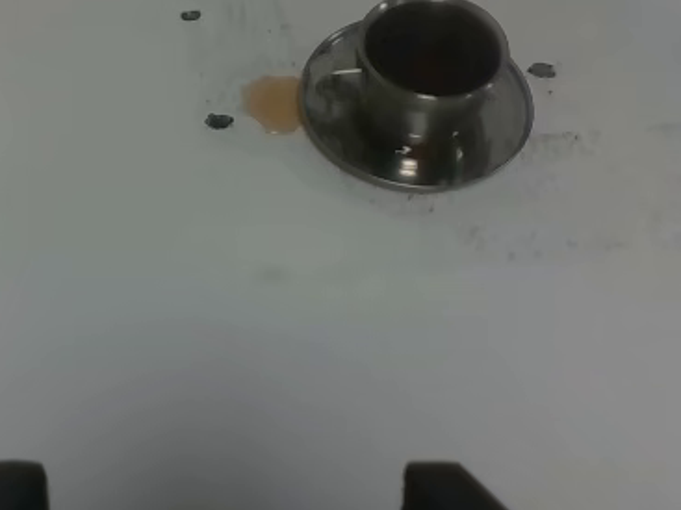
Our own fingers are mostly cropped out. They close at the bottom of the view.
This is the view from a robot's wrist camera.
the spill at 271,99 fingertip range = 350mm
